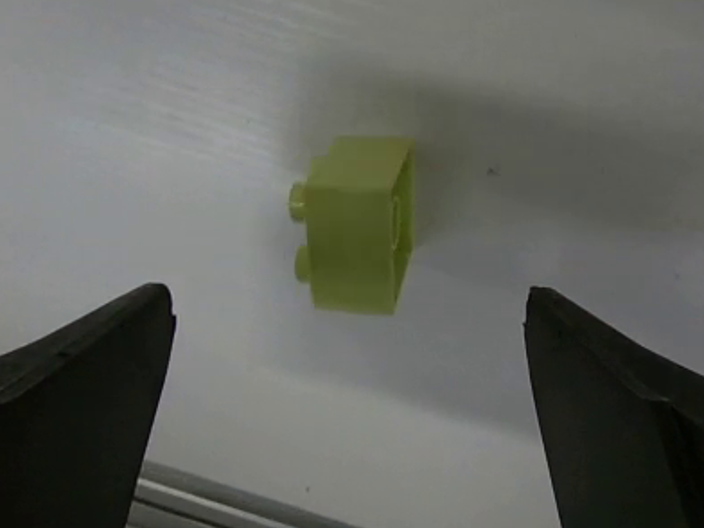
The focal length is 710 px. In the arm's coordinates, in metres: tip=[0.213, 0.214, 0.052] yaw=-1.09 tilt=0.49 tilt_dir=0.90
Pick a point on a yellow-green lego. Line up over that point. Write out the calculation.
Yellow-green lego: pixel (354, 198)
Going straight down, the gripper lands at: (357, 279)
Offset right in the picture ≈ 0.000 m
Offset up in the picture ≈ 0.019 m
Picture right, in the arm's axes = (cos(yaw), sin(yaw)) = (cos(-1.09), sin(-1.09)) = (0.462, -0.887)
Picture up, in the arm's axes = (-sin(yaw), cos(yaw)) = (0.887, 0.462)
Move = offset right · picture right + offset up · picture up = 0.000 · (0.462, -0.887) + 0.019 · (0.887, 0.462) = (0.017, 0.009) m
New position = tip + move = (0.213, 0.214) + (0.017, 0.009) = (0.230, 0.223) m
Distance to move = √(0.017² + 0.009²) = 0.019 m
Already lined up (within 0.02 m)? 0.019 < 0.02, so yes
